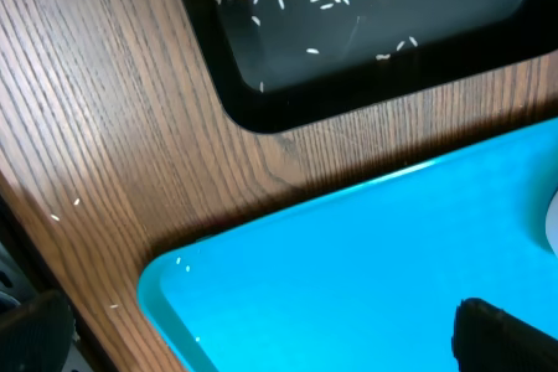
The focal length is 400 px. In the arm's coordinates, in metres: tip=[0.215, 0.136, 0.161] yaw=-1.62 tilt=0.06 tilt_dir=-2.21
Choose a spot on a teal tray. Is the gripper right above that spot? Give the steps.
Teal tray: pixel (303, 304)
Going straight down, the gripper lands at: (250, 100)
Offset right in the image ~ 0.043 m
Offset up in the image ~ -0.177 m
Image right, in the arm's axes = (cos(yaw), sin(yaw)) = (cos(-1.62), sin(-1.62)) = (-0.049, -0.999)
Image up, in the arm's axes = (-sin(yaw), cos(yaw)) = (0.999, -0.049)
Move = offset right * image right + offset up * image up = 0.043 * (-0.049, -0.999) + (-0.177) * (0.999, -0.049) = (-0.179, -0.034) m
New position = tip + move = (0.215, 0.136) + (-0.179, -0.034) = (0.036, 0.102) m
Distance to move = sqrt((-0.179)**2 + (-0.034)**2) = 0.182 m
Lined up (within 0.02 m)? 0.182 >= 0.02, so no
